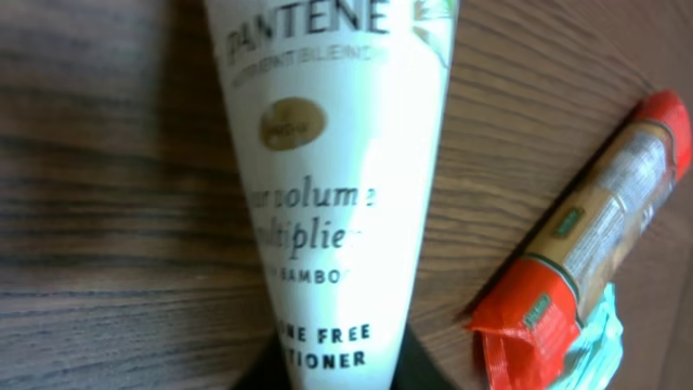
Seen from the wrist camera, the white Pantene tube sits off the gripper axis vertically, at 6.7 centimeters up.
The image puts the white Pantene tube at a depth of 5.3 centimeters.
